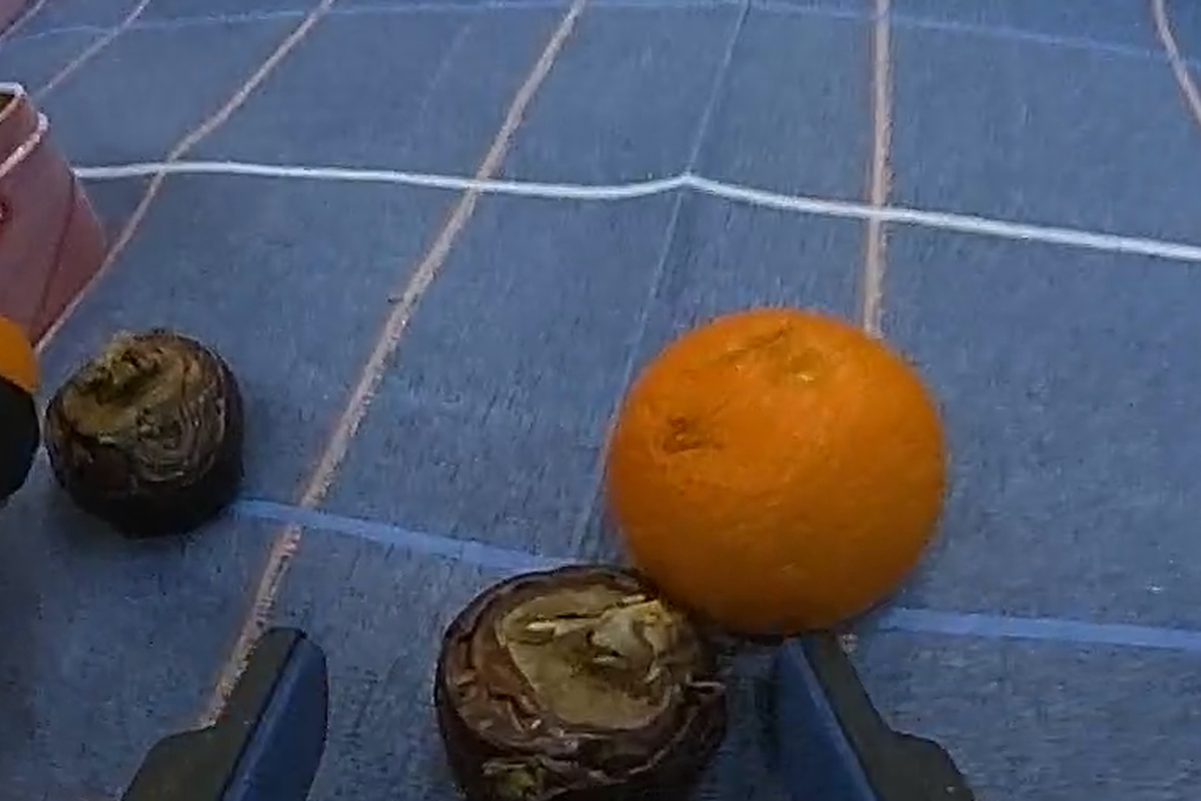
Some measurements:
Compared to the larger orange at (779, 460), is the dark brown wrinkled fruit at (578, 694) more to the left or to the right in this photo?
left
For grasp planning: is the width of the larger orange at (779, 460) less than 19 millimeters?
no
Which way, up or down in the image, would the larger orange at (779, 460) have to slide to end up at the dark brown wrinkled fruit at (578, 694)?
down
